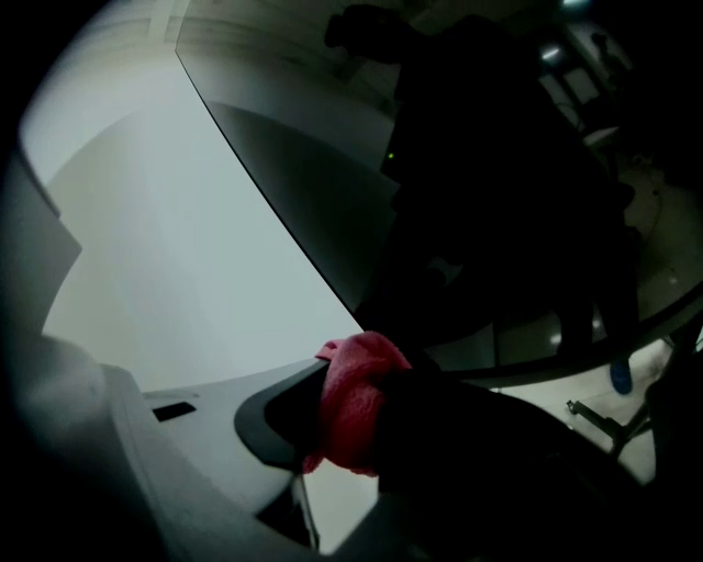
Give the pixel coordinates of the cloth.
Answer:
(358, 395)

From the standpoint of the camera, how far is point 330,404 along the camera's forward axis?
0.077 metres
